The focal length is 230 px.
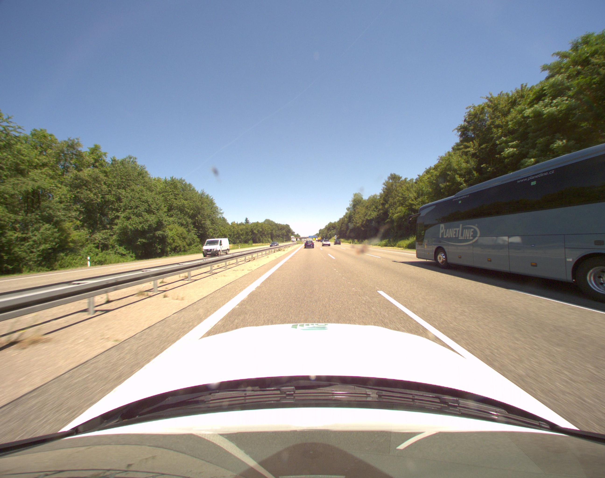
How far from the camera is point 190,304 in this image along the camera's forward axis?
5.68 m

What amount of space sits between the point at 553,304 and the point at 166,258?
132 ft

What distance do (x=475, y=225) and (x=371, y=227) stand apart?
57.1m

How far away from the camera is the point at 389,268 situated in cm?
1177

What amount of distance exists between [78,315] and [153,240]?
1507 inches

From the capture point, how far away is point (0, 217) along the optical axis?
19.1 meters

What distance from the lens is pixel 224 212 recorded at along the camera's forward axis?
7179 centimetres

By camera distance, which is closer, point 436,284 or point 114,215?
point 436,284

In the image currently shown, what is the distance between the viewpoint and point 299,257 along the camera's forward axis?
70.0 feet

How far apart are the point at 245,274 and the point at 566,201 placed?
35.9ft

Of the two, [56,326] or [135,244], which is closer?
[56,326]

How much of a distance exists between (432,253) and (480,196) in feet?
13.3

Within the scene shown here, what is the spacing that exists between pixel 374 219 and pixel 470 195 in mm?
53146

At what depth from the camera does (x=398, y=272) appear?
1047cm

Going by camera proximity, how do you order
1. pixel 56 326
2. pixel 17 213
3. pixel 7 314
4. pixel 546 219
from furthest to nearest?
pixel 17 213 → pixel 546 219 → pixel 56 326 → pixel 7 314

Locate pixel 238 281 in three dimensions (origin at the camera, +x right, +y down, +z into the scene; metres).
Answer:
(-2.65, 1.68, 8.75)

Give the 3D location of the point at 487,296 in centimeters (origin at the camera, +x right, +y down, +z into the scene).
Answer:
(463, 150, 580)

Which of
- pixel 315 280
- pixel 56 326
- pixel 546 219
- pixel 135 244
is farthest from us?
pixel 135 244

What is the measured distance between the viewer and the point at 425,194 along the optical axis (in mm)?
29840

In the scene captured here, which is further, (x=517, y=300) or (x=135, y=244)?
(x=135, y=244)

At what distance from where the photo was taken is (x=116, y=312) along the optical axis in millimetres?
5176

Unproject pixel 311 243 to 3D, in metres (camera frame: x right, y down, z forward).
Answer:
(0.84, 0.93, 39.72)

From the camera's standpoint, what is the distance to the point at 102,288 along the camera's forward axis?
4841 mm
